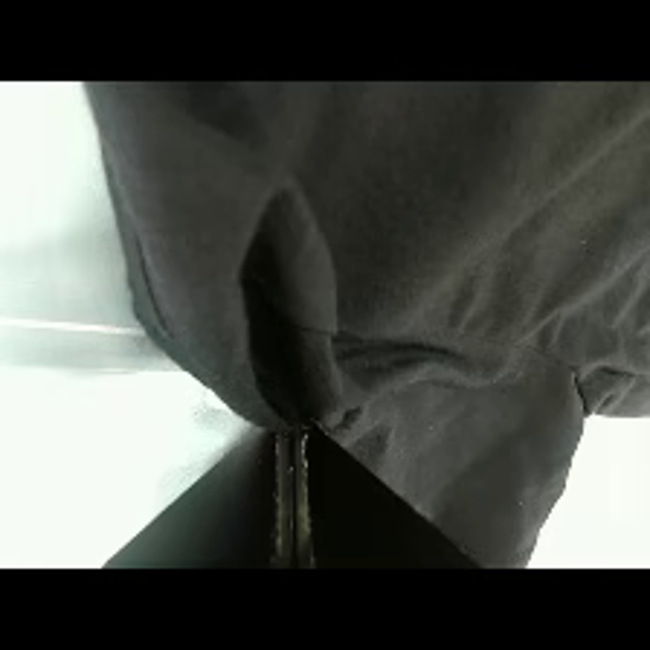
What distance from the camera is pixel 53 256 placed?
11.8 cm
